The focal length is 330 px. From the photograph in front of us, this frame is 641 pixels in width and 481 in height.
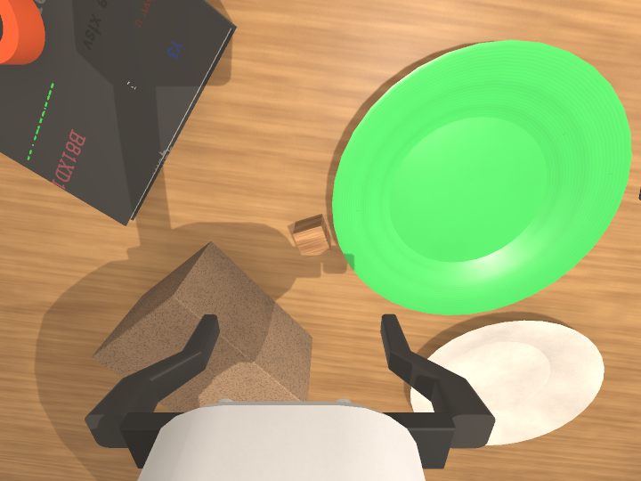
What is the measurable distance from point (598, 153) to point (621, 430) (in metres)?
0.349

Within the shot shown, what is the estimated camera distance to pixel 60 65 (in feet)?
0.679

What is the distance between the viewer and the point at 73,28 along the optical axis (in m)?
0.197

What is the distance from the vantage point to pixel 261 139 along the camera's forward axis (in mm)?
235

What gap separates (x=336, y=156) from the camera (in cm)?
23.9

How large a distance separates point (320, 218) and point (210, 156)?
0.093 meters

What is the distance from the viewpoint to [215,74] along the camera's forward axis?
21.7 centimetres

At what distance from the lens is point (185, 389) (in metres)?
0.251

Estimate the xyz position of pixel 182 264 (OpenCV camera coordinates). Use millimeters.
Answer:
(-118, 20, 282)

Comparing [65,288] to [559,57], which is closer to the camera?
[559,57]

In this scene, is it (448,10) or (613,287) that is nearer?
(448,10)

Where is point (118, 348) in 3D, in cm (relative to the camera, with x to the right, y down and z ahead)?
(-14.3, 7.7, 23.3)

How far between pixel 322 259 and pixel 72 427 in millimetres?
394

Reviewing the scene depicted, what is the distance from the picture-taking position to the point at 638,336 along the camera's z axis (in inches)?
12.08

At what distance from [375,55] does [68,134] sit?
0.702ft

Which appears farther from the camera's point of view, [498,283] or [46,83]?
[498,283]

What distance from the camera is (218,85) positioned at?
0.220 m
